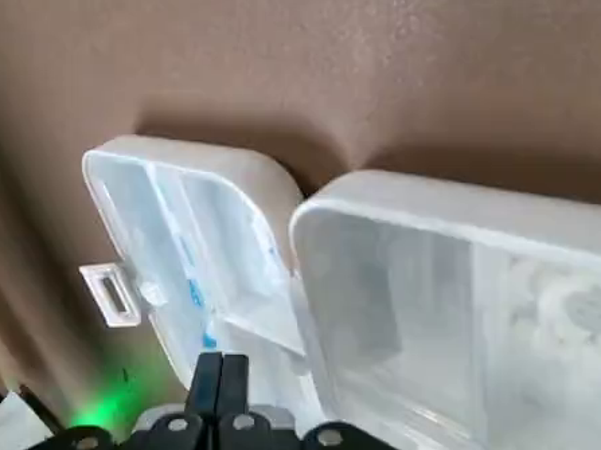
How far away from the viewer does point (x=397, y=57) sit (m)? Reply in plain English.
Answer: Estimated at 0.087 metres.
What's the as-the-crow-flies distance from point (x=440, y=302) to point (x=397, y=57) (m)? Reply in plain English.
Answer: Just about 0.048 metres.
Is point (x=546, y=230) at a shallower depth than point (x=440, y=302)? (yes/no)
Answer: yes
